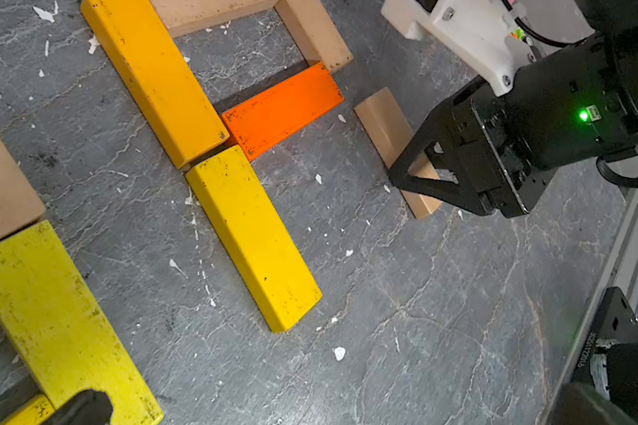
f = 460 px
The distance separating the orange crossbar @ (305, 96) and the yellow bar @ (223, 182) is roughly 8.2 cm.
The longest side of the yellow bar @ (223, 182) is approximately 9.0 cm.
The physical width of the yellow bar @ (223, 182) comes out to 3.1 cm.
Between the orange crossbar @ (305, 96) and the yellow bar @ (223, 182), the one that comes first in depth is the yellow bar.
